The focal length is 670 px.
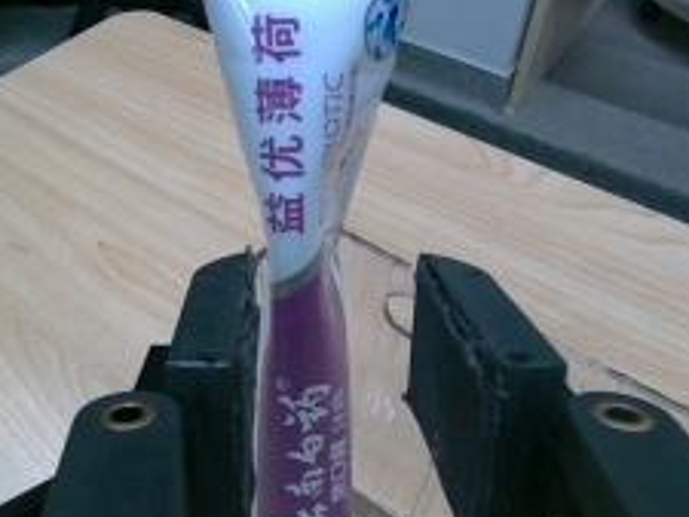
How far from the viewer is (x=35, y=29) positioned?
5.090ft

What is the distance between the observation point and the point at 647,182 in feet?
4.317

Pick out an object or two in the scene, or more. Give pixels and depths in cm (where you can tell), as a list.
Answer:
- tube [307,279]: 10.9 cm
- clear holder [687,417]

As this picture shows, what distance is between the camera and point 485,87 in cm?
145.0

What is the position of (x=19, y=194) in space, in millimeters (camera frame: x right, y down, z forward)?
(-170, -34, 333)

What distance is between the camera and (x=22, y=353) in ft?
0.878

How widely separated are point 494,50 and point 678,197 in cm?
45.4

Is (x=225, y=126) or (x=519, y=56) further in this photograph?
(x=519, y=56)

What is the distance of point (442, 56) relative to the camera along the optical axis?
1.461m

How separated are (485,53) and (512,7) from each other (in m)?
0.111

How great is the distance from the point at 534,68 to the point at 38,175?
1.275 m

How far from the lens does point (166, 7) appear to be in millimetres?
1386

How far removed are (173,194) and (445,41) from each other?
122.2 cm

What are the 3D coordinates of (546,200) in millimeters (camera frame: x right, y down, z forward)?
(103, -30, 355)

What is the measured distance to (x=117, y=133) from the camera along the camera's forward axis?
1.223ft

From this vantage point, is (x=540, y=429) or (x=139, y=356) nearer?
(x=540, y=429)

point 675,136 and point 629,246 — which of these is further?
point 675,136

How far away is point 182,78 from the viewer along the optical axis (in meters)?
0.413
